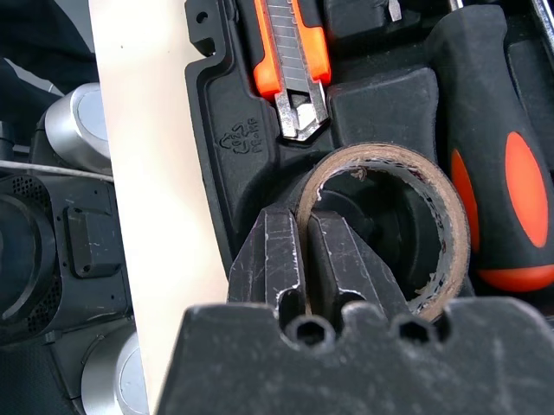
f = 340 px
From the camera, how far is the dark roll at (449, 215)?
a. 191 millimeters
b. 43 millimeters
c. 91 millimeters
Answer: c.
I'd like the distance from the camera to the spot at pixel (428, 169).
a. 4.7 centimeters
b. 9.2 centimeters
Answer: b.
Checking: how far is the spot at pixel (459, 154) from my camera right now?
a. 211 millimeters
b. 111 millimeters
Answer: b.
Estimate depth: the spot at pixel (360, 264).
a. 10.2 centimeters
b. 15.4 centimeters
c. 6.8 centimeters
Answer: c.
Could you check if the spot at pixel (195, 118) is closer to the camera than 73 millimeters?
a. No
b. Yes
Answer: a.
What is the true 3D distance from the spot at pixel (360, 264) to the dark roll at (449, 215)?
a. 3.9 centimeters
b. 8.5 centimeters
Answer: a.
